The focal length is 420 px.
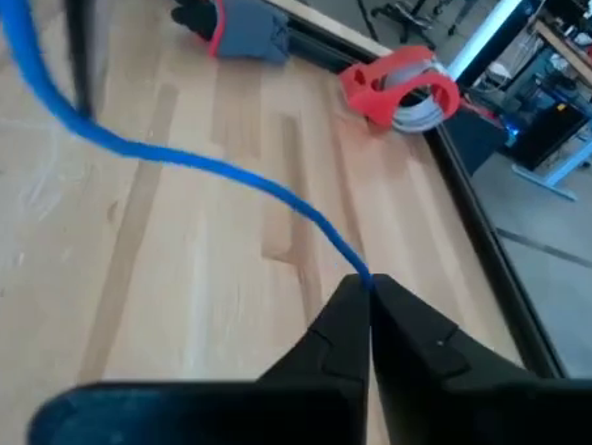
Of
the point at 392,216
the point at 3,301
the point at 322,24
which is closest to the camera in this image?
the point at 3,301

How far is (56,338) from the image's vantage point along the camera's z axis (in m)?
0.20

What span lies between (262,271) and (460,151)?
7.000ft

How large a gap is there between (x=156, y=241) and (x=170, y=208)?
2.9cm

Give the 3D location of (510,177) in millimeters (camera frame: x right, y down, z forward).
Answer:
(1463, -308, 2766)

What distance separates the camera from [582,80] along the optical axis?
2848mm

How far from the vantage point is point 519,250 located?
2.16m

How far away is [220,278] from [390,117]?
317 mm

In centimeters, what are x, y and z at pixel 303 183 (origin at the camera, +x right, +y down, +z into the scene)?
(0.7, -3.2, 35.6)

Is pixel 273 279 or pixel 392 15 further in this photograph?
pixel 392 15

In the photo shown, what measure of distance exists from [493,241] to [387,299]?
1.187ft

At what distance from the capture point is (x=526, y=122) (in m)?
2.95

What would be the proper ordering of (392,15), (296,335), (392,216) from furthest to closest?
(392,15)
(392,216)
(296,335)

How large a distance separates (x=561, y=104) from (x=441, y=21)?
2.07m

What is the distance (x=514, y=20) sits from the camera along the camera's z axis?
208.9 centimetres

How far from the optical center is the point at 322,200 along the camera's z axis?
1.154 ft

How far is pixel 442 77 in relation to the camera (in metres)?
0.46

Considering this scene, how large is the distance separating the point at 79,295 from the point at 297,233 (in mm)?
149

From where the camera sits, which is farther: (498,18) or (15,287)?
(498,18)

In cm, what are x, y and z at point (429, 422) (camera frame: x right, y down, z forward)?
(1.9, 2.8, 5.9)

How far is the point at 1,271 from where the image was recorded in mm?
207

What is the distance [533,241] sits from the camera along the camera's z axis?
2306 mm

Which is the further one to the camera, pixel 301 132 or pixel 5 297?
pixel 301 132
